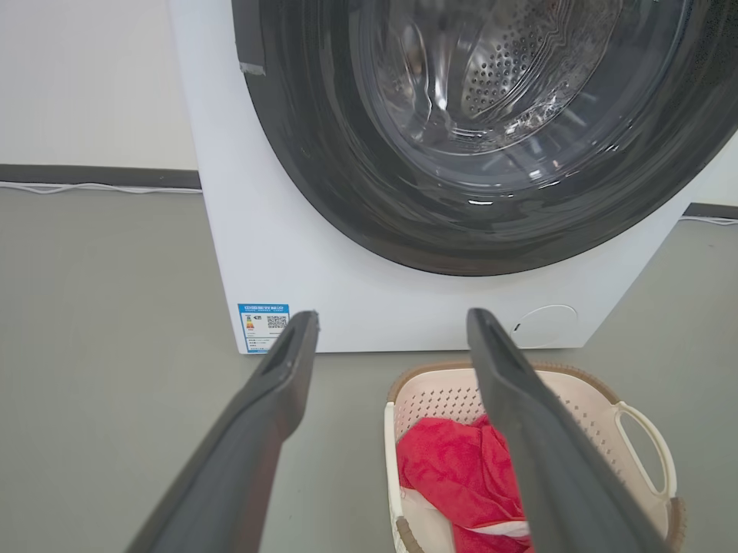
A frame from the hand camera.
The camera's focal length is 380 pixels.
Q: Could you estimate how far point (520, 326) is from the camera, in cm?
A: ~64.6 cm
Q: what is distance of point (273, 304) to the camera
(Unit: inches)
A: ~22.7 in
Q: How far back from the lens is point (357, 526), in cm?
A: ~47.2 cm
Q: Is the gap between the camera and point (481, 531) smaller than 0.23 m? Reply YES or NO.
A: NO
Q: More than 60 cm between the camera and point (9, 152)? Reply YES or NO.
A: YES
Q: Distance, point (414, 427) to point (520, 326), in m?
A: ~0.261 m
